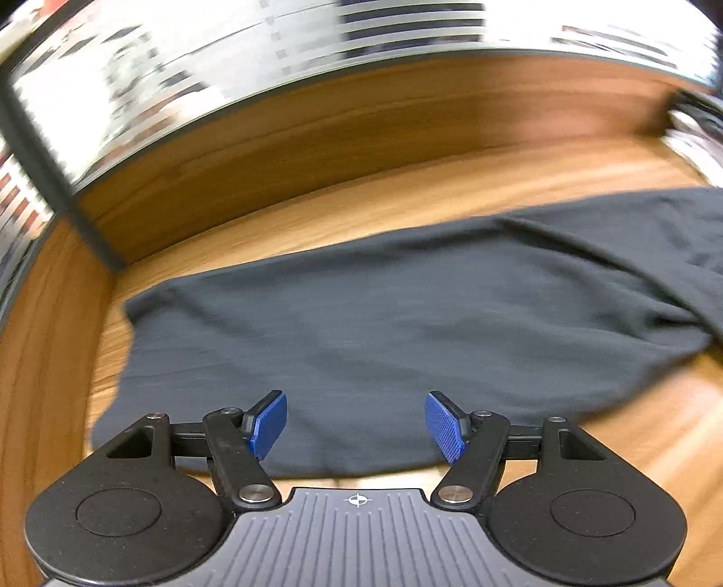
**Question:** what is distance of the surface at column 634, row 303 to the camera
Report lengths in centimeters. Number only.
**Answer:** 22.2

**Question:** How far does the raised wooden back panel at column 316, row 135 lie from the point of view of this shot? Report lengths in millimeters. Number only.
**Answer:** 334

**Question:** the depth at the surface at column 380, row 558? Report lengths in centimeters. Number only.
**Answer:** 4.4

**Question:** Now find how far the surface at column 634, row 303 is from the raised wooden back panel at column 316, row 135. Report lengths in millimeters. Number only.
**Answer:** 360

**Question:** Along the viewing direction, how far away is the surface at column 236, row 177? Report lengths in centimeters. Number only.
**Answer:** 34.7

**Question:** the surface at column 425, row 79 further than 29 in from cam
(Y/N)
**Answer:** N

